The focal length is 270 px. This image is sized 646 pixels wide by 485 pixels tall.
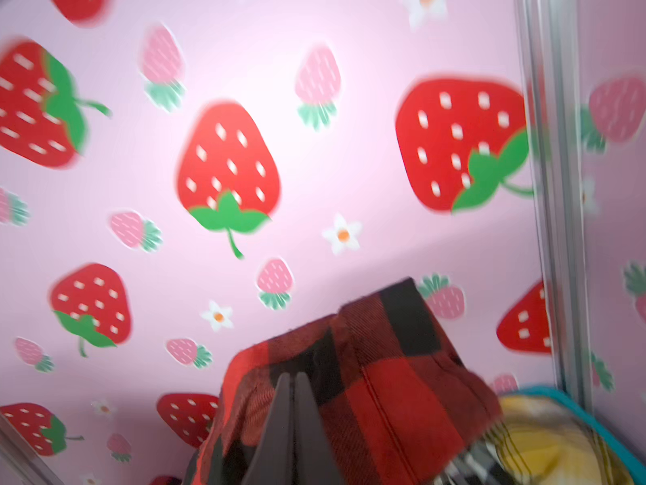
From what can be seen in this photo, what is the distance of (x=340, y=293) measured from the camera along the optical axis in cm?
47.1

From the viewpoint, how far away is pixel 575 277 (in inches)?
16.67

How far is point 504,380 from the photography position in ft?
1.75

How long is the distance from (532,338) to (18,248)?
0.92 meters

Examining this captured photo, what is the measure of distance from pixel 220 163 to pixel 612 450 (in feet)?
2.19

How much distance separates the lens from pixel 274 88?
0.36 m

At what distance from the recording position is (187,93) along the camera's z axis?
36.2 cm

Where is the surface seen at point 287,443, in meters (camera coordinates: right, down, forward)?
(-0.009, 0.045, 0.065)

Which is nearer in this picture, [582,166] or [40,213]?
[582,166]

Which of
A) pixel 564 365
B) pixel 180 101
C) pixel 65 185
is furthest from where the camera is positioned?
pixel 564 365

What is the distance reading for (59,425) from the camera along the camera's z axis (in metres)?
0.60

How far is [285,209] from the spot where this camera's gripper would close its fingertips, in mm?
342

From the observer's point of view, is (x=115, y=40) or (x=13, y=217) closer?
(x=115, y=40)

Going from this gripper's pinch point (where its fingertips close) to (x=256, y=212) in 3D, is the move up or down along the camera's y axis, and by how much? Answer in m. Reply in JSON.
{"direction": "up", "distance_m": 0.094}

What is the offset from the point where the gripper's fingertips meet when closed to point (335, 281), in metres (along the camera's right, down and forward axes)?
(0.029, 0.011, 0.368)

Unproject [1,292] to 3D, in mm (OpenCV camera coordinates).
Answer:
(-634, 93, 471)

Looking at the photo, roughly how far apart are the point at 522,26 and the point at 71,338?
88.2 cm

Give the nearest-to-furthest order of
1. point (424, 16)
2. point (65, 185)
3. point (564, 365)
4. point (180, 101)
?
point (424, 16), point (180, 101), point (65, 185), point (564, 365)

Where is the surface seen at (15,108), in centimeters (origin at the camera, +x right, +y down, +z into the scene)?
(-47.4, -19.4, 36.6)

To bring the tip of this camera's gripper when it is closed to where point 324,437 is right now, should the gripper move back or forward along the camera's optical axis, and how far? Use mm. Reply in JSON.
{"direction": "back", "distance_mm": 27}

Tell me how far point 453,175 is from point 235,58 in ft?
1.10

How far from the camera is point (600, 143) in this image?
35.0 centimetres

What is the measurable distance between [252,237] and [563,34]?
1.507ft

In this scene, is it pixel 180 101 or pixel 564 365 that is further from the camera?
pixel 564 365

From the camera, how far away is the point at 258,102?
36.7 cm

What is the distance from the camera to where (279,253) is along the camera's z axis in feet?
1.46

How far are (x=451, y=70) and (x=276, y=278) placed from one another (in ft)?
1.22
